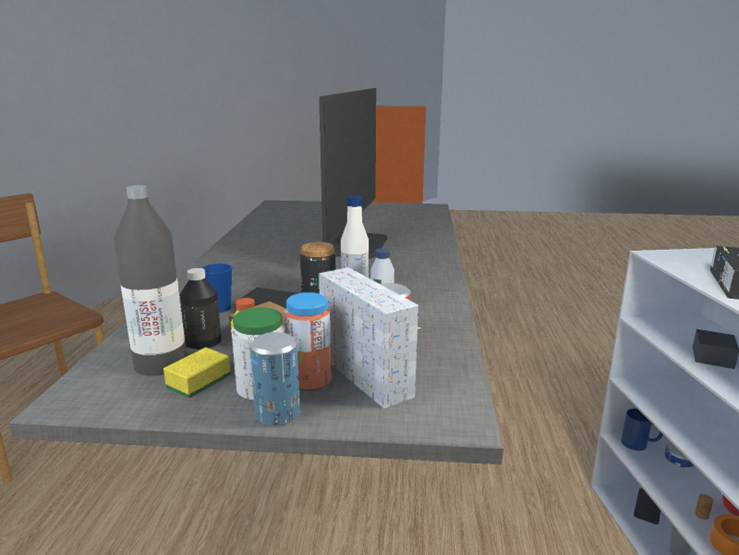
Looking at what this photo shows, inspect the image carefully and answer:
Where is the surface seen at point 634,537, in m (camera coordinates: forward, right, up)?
(1.670, 0.776, -0.762)

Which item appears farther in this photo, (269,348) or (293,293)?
(293,293)

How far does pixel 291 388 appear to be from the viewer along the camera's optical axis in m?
0.815

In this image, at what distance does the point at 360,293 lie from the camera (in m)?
0.885

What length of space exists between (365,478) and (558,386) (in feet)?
3.368

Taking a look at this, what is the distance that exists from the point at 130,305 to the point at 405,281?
664mm

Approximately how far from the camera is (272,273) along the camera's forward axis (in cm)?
143.7

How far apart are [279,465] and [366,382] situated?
1.219 metres

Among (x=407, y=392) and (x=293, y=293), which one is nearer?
(x=407, y=392)

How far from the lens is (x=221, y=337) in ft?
3.561

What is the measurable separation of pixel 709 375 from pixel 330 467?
1203 millimetres

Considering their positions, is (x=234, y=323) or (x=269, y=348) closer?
(x=269, y=348)

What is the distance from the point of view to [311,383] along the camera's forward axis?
0.906 m

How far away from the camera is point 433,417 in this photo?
2.783ft

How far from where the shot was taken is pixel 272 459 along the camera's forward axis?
2008 mm

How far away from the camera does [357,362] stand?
0.912m

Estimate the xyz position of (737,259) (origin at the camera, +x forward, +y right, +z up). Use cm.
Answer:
(132.3, 85.5, 4.2)

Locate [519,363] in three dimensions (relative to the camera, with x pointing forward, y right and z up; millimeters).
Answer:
(2670, 703, -400)

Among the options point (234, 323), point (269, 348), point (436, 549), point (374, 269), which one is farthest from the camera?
point (436, 549)

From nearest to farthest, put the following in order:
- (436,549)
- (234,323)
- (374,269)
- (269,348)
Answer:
(269,348), (234,323), (374,269), (436,549)

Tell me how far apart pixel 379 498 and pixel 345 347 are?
107.3 centimetres

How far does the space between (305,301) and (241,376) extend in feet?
0.496

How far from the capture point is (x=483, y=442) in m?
0.792
